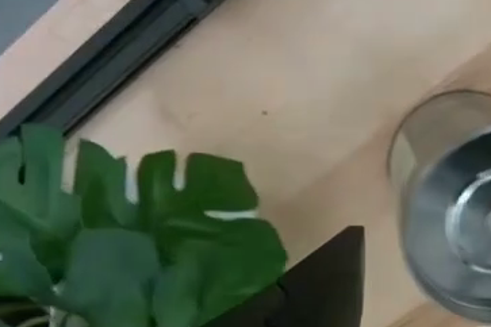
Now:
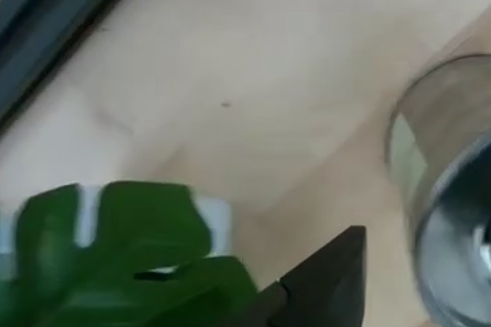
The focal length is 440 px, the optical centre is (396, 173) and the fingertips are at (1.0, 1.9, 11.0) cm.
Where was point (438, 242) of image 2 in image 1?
[421, 217]
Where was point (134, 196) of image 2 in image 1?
[209, 163]
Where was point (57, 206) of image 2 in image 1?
[161, 163]
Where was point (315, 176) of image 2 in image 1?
[329, 176]
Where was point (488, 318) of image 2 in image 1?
[459, 286]
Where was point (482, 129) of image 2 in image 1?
[459, 139]
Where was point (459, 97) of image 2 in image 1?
[447, 120]
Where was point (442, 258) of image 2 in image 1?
[424, 231]
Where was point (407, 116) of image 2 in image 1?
[406, 133]
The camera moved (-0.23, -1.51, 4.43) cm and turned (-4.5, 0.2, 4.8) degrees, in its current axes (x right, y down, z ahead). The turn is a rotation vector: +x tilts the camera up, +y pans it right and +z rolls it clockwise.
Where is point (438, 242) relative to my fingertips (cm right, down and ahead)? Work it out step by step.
Same point in image 1: (421, 217)
Lens distortion: small
Without the rotation = (421, 217) rotated by (4.5, -0.2, -4.8) degrees = (421, 180)
Parallax in y = 180 - 242 = -62 px
Pixels from centre = 180 - 173 = 7 px
Depth = (focal length * move down - pixels from centre * move ahead) / parallax = (440 * (-1.51) - 7 * 4.43) / (-62) = (-664.4 - 31.01) / (-62) = -695.41 / (-62) = 11.2 cm
Right of the camera = (x - centre x) * depth / focal length = (438 - 396) * 11.2 / 440 = 1.1 cm
Down from the camera = (y - centre y) * depth / focal length = (242 - 173) * 11.2 / 440 = 1.8 cm
Offset = (right, down, depth) - fingertips = (1.1, 1.8, 11.2) - (1.0, 1.9, 11.0) = (0.1, -0.1, 0.2) cm
Between the fingers? yes
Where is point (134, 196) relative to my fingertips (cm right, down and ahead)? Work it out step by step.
Same point in image 1: (209, 163)
Lens distortion: small
Without the rotation = (209, 163) rotated by (4.5, -0.2, -4.8) degrees = (205, 144)
Parallax in x = 205 - 134 = 71 px
Pixels from centre = 205 - 396 = -191 px
Depth = (focal length * move right - pixels from centre * move ahead) / parallax = (440 * (-0.23) - (-191) * 4.43) / 71 = (-101.2 - (-846.13)) / 71 = 744.93 / 71 = 10.5 cm
Right of the camera = (x - centre x) * depth / focal length = (134 - 396) * 10.5 / 440 = -6.3 cm
Down from the camera = (y - centre y) * depth / focal length = (196 - 173) * 10.5 / 440 = 0.5 cm
Offset = (right, down, depth) - fingertips = (-6.3, 0.5, 10.5) - (1.0, 1.9, 11.0) = (-7.3, -1.4, -0.5) cm
Between the fingers? no
